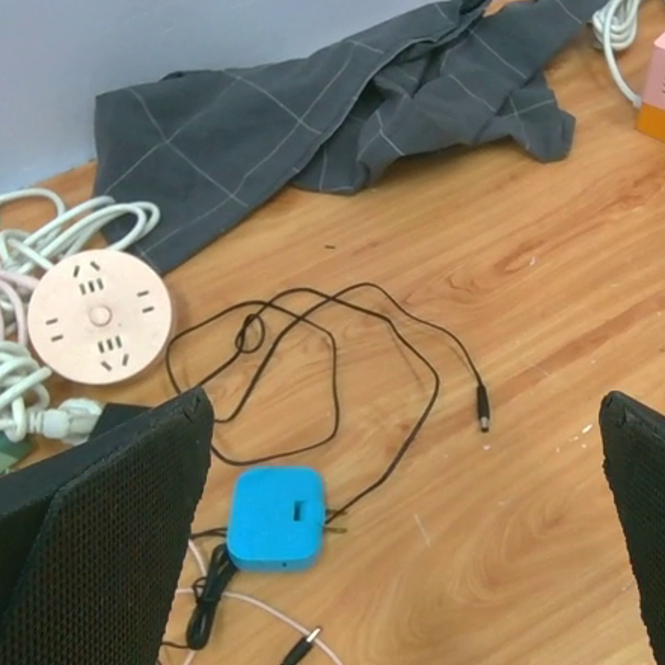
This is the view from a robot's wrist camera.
Which side edge of the image, right or left, would the dark grey checked cloth at (439, 79) reach first if pushed sideways along the shortest route out?
Answer:
right
After turning this image 90 degrees to the left, is the dark grey checked cloth at (439, 79) in the bottom or top half?
Answer:
top
